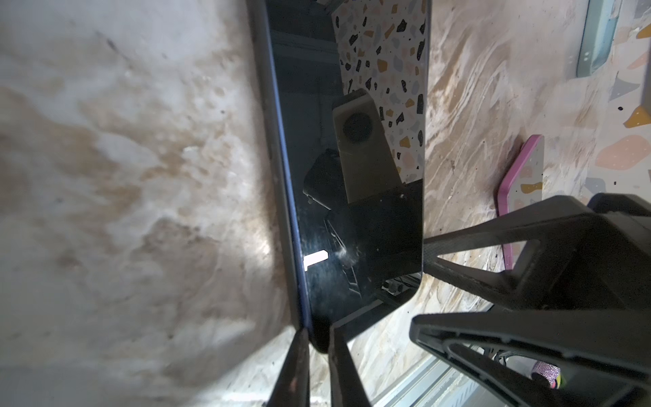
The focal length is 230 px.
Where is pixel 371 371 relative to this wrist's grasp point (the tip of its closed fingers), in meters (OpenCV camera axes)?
(0.034, 0.047, 0.059)

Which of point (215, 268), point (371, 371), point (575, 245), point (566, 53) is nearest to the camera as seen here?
point (215, 268)

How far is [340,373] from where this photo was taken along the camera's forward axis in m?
0.068

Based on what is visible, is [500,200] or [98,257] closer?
[98,257]

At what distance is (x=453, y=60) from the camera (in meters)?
0.127

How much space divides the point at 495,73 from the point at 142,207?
211 mm

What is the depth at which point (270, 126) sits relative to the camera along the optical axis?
80 millimetres

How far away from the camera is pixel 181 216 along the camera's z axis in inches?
2.82

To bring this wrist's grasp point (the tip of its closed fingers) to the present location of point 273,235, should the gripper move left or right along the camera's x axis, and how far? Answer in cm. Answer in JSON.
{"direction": "left", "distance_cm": 1.8}

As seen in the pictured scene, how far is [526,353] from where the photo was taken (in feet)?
0.259

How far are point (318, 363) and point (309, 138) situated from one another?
10.7 cm

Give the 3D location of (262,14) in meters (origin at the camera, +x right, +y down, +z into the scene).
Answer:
(-0.018, -0.056, 0.069)

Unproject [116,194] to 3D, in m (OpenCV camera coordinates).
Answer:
(-0.055, -0.005, 0.062)

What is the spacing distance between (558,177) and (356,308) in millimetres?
360

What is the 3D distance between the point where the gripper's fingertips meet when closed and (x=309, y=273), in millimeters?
28

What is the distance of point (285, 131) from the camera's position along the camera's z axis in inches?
3.18

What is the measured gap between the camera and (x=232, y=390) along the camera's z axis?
96 millimetres

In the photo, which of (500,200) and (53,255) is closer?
(53,255)

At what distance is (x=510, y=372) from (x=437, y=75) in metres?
0.136

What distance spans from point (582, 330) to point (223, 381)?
0.127 m

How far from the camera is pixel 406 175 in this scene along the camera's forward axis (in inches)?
4.35

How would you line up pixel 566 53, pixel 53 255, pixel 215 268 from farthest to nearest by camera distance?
pixel 566 53, pixel 215 268, pixel 53 255

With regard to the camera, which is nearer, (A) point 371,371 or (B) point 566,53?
(A) point 371,371

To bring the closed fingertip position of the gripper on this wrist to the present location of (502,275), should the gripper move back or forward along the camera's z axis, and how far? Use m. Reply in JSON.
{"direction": "forward", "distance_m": 0.046}

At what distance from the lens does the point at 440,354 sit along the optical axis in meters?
0.101

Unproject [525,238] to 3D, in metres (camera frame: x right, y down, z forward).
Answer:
(0.101, 0.011, 0.113)

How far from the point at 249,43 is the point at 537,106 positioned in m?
0.261
